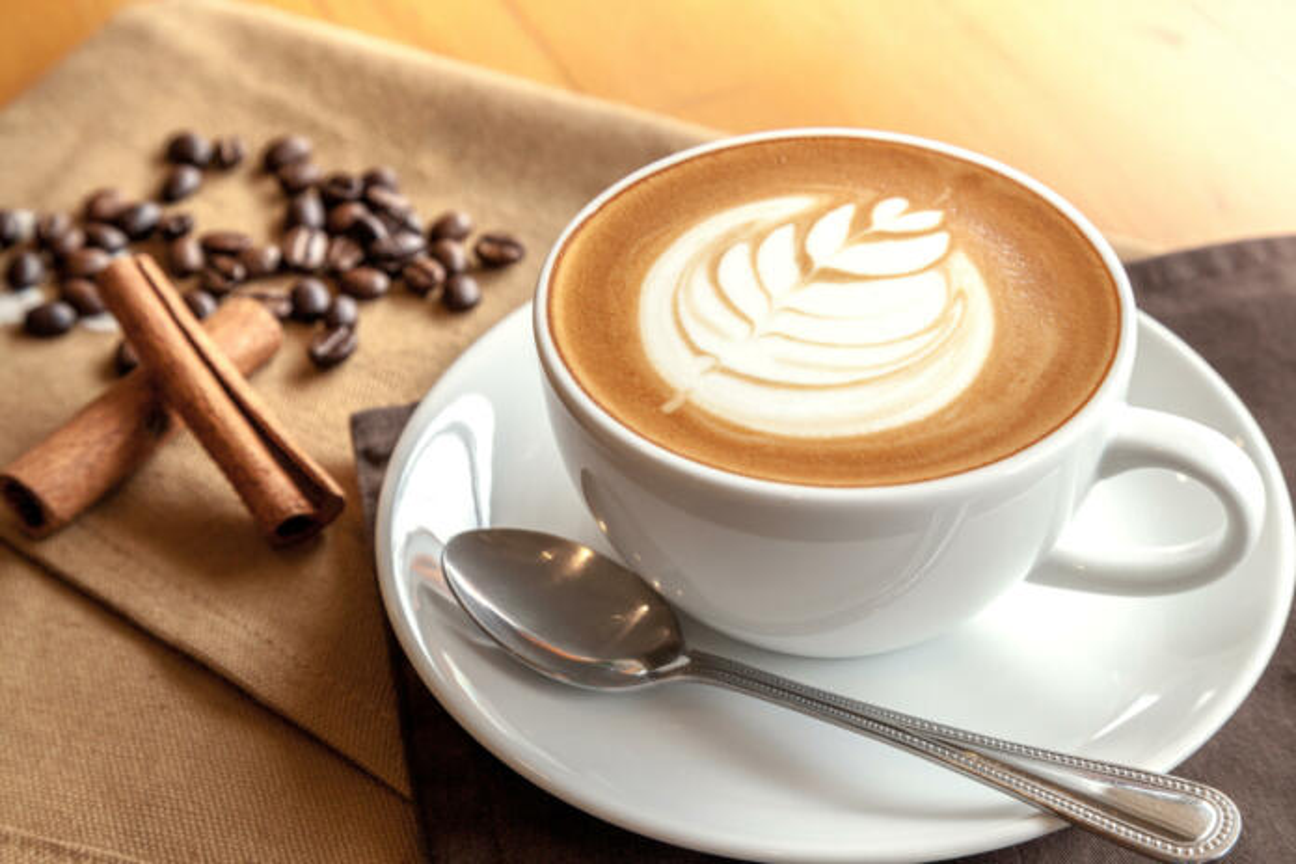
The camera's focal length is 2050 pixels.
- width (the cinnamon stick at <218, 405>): 0.015m.
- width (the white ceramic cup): 0.108m.
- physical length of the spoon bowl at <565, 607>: 0.045m.
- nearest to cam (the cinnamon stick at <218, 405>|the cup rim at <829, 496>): The cup rim.
